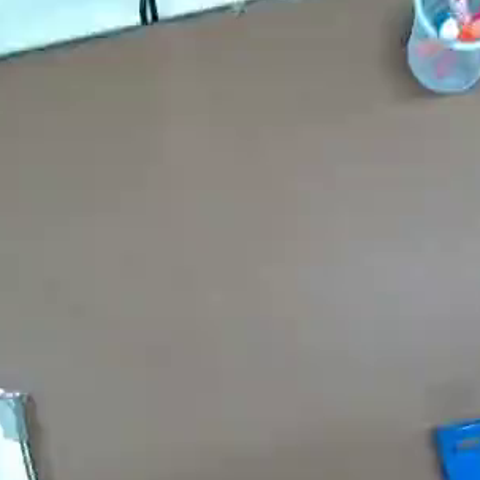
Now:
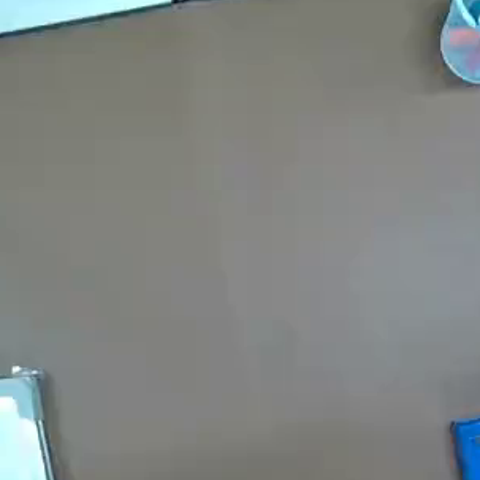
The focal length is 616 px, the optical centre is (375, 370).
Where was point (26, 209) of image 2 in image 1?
[5, 233]
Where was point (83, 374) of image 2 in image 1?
[66, 393]
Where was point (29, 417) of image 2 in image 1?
[13, 437]
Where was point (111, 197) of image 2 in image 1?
[89, 217]
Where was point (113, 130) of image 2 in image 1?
[89, 152]
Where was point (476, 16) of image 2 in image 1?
[437, 27]
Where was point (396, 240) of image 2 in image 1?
[372, 249]
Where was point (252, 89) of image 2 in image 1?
[224, 106]
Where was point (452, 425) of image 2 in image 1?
[433, 431]
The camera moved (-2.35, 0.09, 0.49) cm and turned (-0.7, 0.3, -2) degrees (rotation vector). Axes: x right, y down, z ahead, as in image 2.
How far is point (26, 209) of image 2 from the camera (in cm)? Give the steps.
Same point in image 1: (5, 233)
Lens distortion: small
Without the rotation = (5, 233) rotated by (0.7, -0.3, 2) degrees = (5, 212)
Disparity in x = 5 − 26 = -21 px
Pixels from centre = 5 − 375 = -370 px
Depth = (focal length × move right − pixels from centre × move ahead) ÷ disparity = (616 × (-2.35) − (-370) × 0.49) ÷ (-21) = (-1447.6 − (-181.3)) ÷ (-21) = -1266.3 ÷ (-21) = 60.3 cm
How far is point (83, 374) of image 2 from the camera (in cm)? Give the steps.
Same point in image 1: (66, 393)
Lens distortion: small
Without the rotation = (66, 393) rotated by (0.7, -0.3, 2) degrees = (62, 375)
Disparity in x = 62 − 83 = -21 px
Pixels from centre = 62 − 375 = -313 px
Depth = (focal length × move right − pixels from centre × move ahead) ÷ disparity = (616 × (-2.35) − (-313) × 0.49) ÷ (-21) = (-1447.6 − (-153.37)) ÷ (-21) = -1294.23 ÷ (-21) = 61.6 cm
